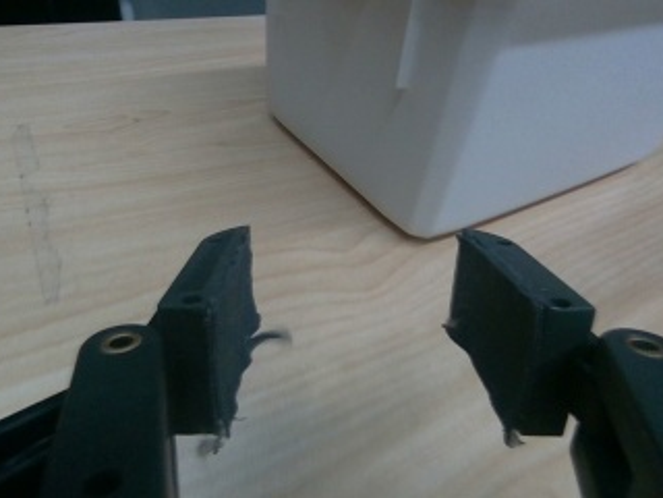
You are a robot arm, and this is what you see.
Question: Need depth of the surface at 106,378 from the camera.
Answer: 2.4 inches

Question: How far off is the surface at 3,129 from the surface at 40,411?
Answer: 10.0 inches

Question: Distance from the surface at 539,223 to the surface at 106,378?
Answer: 9.2 inches

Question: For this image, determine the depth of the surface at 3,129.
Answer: 9.8 inches

